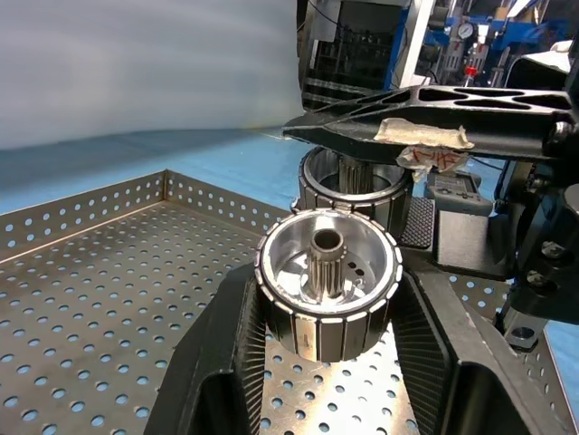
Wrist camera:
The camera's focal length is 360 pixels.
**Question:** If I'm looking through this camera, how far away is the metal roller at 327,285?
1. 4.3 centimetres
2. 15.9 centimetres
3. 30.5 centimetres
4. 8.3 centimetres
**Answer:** 4

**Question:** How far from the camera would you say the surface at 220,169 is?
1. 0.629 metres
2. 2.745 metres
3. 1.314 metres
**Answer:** 1

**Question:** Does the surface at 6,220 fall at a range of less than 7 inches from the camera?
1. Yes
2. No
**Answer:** 2

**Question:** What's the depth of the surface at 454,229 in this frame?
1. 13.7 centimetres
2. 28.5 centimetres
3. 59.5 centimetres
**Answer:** 1

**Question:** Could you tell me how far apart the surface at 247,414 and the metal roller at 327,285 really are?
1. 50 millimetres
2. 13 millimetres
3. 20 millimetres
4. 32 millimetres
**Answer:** 4

